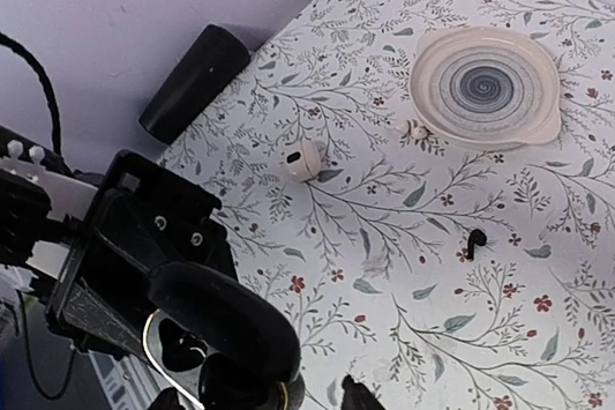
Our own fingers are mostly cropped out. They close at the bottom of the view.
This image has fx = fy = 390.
**I need the distance between the fingertips and the white ribbed disc at 485,87. No need to be exact.**
It measures 17 in.

**Tool tip moves 32 in along its heading. Still short of the small white oval case at 302,161 afterwards?**
No.

**Lateral shift needed to align the end effector with the small white oval case at 302,161? No need to be exact.**
2 in right, approximately.

